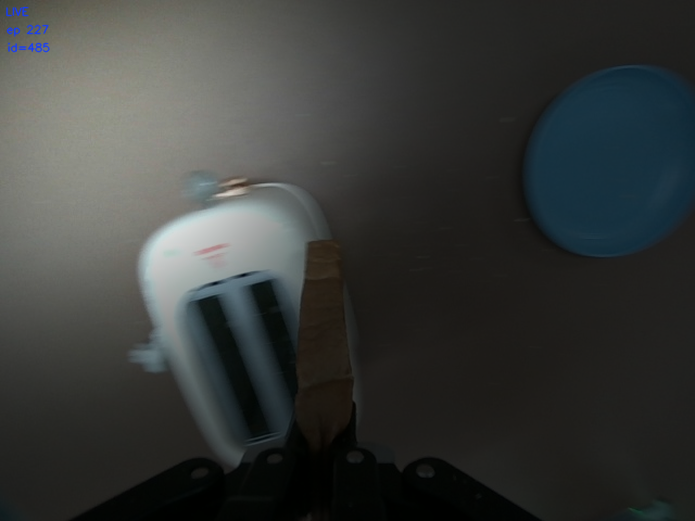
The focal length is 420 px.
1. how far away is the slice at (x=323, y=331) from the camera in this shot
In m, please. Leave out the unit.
0.163
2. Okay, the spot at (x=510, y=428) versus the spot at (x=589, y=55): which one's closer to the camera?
spot at (x=589, y=55)
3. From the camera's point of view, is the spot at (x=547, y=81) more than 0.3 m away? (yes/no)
Yes.
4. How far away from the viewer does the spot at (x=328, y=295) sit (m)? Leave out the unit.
0.180
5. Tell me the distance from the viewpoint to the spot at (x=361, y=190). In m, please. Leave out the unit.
0.456
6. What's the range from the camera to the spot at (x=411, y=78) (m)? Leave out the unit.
0.431
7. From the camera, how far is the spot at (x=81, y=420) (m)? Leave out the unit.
0.502
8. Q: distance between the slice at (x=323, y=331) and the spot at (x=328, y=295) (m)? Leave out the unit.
0.021
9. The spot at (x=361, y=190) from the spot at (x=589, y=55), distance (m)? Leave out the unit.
0.276
